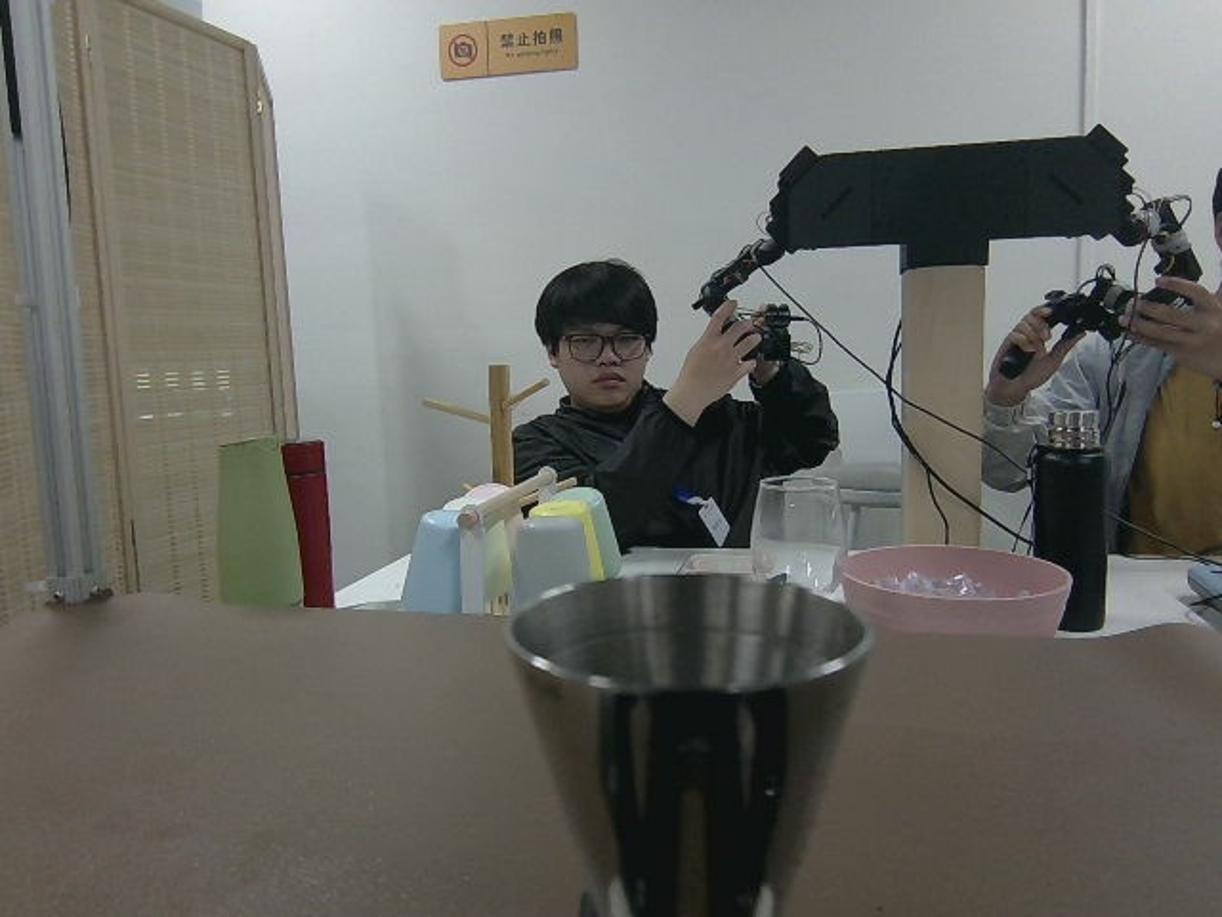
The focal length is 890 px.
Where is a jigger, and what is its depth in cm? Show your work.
Location: (690, 698)
Opposite edges: (543, 746), (835, 746)
Size in the image = 835 - 543 = 292 px
Physical size ~ 4.6 cm
Distance from the camera = focal length * physical size / size in the image = 890 * 4.6 / 292 = 14.0 cm
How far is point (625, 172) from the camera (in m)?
2.462
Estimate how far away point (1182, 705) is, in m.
0.479
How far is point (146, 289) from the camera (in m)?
1.542
